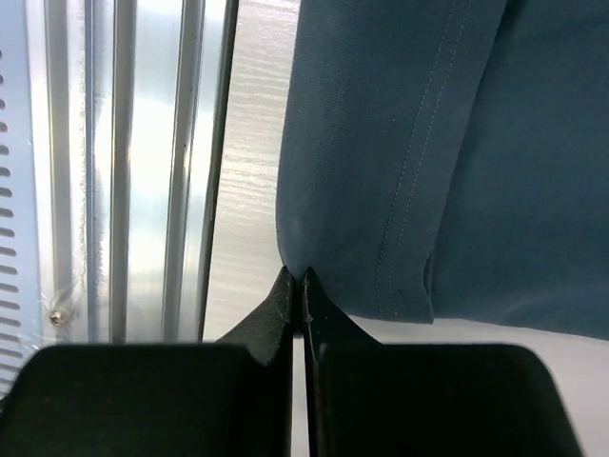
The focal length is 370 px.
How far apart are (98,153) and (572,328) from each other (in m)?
0.240

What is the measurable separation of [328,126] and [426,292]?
0.089 metres

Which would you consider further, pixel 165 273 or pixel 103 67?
pixel 165 273

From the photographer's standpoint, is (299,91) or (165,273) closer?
(299,91)

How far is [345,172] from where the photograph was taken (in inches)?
6.23

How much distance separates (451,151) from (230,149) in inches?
3.84

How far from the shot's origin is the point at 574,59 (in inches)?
5.60

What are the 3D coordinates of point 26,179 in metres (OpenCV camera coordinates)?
(-0.139, -0.025, 0.185)

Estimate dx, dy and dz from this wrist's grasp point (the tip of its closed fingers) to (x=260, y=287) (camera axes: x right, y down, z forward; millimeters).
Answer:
(-20, 9, 40)

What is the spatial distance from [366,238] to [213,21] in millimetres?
114

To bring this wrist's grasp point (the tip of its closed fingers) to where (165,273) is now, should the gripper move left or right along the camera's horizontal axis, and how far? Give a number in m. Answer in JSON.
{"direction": "left", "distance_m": 0.069}

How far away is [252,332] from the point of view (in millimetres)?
88

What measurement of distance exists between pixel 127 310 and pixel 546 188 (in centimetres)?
21.4

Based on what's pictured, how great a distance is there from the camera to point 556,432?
1.16 inches

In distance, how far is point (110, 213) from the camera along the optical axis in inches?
7.31

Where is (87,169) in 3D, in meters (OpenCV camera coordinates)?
(-0.105, -0.029, 0.180)

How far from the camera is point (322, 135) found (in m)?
0.150

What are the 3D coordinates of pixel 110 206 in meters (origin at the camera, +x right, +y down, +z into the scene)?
(-0.096, -0.012, 0.185)

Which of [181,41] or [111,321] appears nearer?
[181,41]

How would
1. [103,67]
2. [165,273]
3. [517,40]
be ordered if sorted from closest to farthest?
[517,40] → [103,67] → [165,273]

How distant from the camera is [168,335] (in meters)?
0.203

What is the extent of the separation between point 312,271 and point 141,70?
117mm

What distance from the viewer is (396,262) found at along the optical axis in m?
0.172

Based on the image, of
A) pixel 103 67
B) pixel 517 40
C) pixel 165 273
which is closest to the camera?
pixel 517 40

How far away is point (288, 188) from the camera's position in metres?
0.155

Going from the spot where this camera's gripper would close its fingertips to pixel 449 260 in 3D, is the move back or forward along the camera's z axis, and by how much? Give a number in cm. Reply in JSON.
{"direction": "forward", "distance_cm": 2.2}

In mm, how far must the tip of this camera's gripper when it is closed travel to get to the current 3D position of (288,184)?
40
